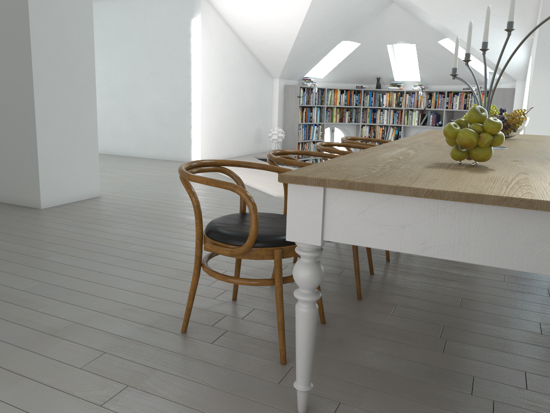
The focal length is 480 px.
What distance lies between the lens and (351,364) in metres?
1.87

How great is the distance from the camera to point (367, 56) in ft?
33.3

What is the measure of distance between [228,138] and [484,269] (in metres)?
5.93

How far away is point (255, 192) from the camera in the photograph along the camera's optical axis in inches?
210

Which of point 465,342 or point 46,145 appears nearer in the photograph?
point 465,342

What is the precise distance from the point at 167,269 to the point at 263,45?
21.0ft

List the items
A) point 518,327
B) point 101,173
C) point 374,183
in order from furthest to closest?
point 101,173
point 518,327
point 374,183

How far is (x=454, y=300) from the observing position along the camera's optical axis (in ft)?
8.30

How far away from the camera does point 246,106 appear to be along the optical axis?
29.0 ft

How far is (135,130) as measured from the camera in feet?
26.7

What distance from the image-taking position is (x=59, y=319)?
218 centimetres

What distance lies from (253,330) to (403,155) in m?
1.01

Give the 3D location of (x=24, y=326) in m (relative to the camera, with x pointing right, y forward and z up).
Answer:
(-1.11, 2.11, -0.59)

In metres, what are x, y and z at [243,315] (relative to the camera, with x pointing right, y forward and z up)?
(-0.15, 2.28, -0.59)

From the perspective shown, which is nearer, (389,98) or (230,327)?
(230,327)

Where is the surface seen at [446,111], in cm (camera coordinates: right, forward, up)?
(363, 1011, 172)

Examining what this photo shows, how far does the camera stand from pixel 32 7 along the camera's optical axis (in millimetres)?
3987

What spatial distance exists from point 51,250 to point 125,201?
1.59 m

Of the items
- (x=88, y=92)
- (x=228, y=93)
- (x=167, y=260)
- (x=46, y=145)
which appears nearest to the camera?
(x=167, y=260)

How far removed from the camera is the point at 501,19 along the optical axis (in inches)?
252

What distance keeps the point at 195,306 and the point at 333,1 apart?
6168mm

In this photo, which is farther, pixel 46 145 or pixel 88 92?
pixel 88 92

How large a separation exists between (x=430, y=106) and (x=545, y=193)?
9.75m
